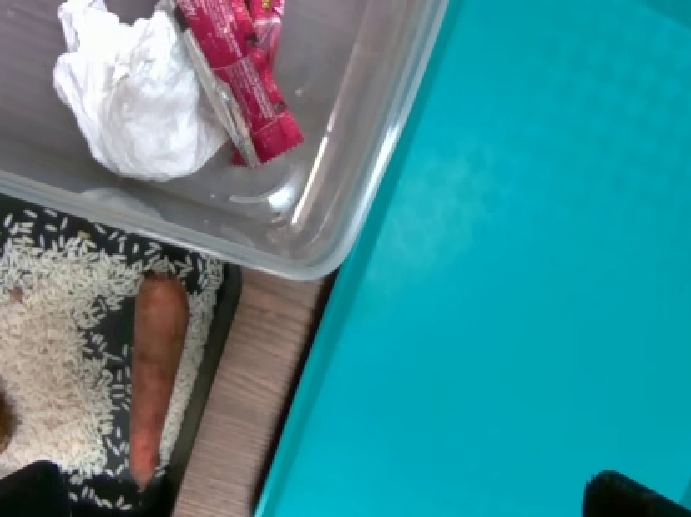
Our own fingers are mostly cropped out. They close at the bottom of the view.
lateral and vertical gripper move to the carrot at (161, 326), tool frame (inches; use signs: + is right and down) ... -3.3, 2.4
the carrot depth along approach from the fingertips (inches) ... 6.7
